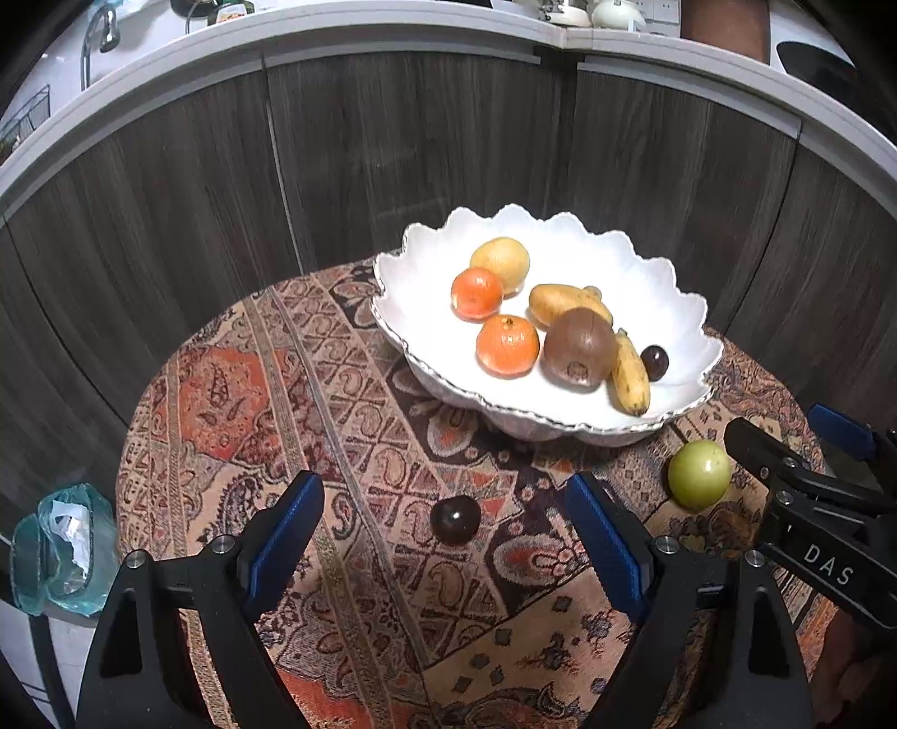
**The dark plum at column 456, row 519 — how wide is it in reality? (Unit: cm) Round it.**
3 cm

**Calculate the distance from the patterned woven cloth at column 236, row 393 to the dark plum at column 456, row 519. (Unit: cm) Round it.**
21 cm

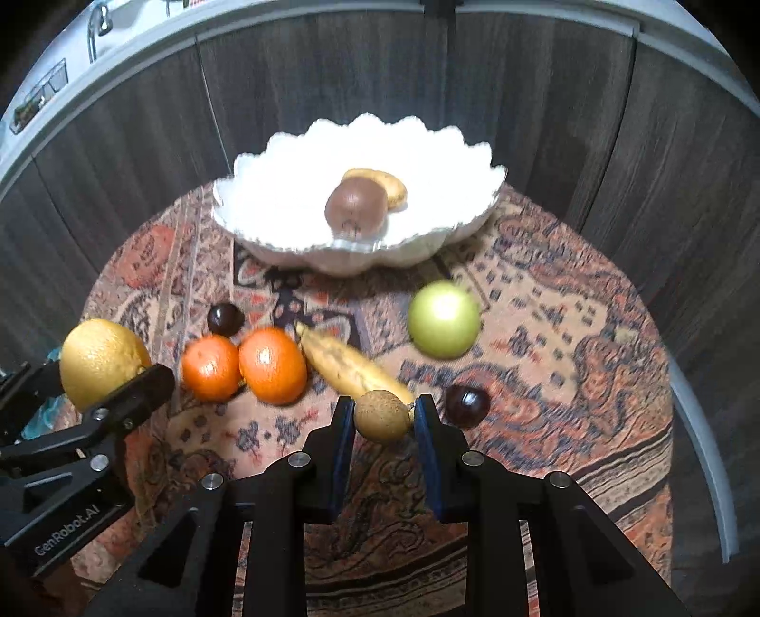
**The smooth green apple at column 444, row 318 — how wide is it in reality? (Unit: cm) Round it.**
5 cm

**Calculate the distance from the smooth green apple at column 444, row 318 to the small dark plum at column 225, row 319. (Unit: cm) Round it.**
16 cm

